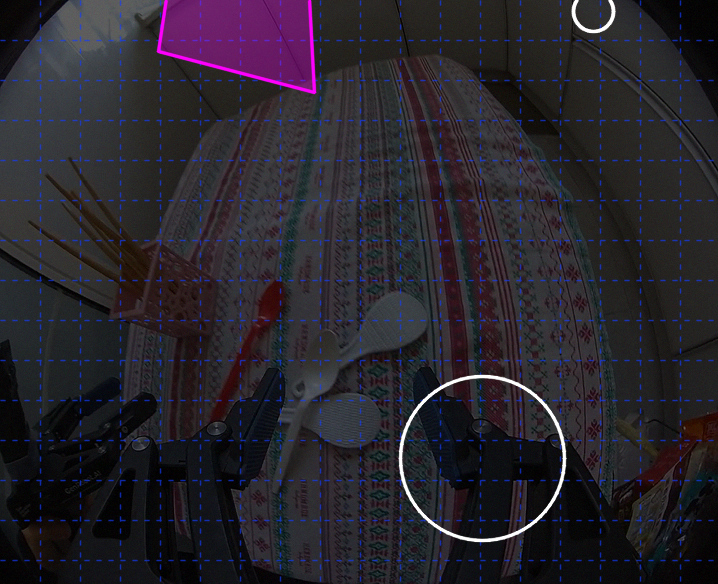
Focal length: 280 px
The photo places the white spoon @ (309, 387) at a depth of 9 inches.
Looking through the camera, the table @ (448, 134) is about 12 inches away.
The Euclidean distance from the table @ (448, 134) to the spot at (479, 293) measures 9 inches.
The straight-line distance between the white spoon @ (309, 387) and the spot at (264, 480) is 4 inches.
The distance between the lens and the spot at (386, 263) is 10 inches.
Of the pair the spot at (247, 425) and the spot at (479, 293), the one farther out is the spot at (479, 293).
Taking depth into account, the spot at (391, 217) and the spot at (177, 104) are 39 inches apart.
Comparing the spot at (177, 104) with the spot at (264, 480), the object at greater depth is the spot at (177, 104).
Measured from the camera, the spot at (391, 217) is 11 inches away.
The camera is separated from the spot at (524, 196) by 9 inches.
